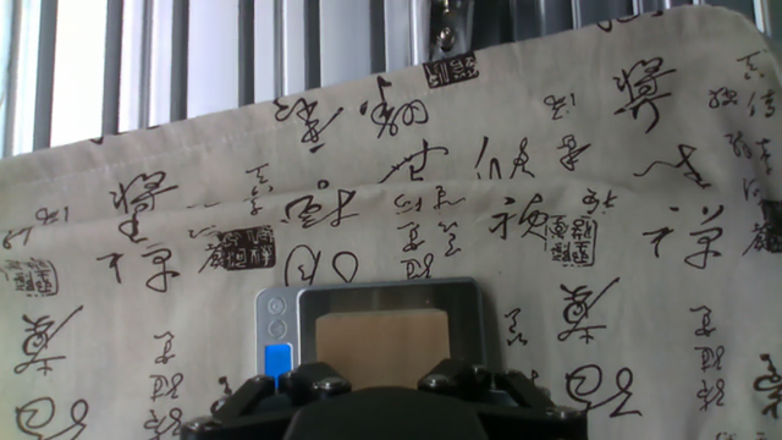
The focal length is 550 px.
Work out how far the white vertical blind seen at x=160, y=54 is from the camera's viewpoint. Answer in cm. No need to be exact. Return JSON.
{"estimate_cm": 33}

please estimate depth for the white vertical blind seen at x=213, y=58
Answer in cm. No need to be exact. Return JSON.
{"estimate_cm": 33}

